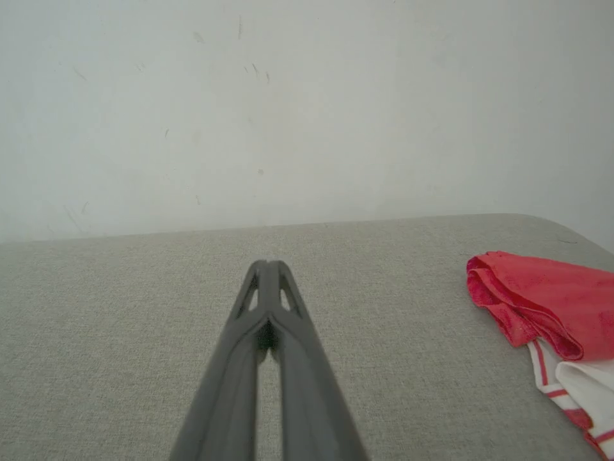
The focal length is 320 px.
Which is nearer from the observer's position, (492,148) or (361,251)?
(361,251)

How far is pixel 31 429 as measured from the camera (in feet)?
0.613

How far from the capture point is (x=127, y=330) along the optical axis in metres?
0.261

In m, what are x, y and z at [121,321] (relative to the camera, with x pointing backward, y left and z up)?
(-0.270, 0.168, -0.083)

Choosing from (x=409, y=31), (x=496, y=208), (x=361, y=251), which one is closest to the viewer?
(x=361, y=251)

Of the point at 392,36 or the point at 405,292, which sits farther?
the point at 392,36

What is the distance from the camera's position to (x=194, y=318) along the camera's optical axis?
273 millimetres

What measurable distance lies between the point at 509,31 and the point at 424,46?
12.4cm

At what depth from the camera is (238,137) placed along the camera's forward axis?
528 millimetres

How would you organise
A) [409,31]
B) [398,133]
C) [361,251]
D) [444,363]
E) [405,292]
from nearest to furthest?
1. [444,363]
2. [405,292]
3. [361,251]
4. [409,31]
5. [398,133]

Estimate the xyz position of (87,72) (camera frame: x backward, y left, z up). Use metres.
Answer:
(-0.455, 0.346, 0.250)

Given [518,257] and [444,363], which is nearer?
[444,363]

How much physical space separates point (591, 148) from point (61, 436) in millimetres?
813

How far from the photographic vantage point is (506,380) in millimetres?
231

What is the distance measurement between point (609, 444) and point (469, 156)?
1.554ft

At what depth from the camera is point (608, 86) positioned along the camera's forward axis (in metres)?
0.534

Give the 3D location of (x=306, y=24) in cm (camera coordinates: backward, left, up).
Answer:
(-45.4, 0.2, 29.8)

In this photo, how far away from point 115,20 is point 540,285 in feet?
2.006

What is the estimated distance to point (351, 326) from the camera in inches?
10.58

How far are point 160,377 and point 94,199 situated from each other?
1.580 ft

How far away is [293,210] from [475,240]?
0.306m

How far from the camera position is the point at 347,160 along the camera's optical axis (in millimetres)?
562

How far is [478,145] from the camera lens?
1.860 ft
